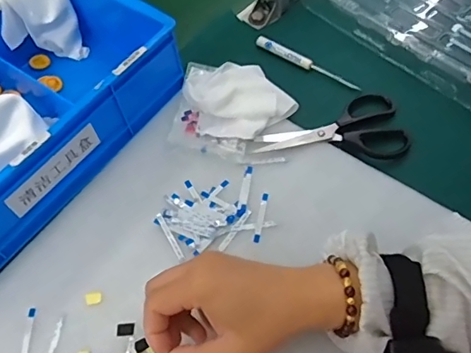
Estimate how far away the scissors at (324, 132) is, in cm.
48.9
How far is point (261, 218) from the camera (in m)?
0.449
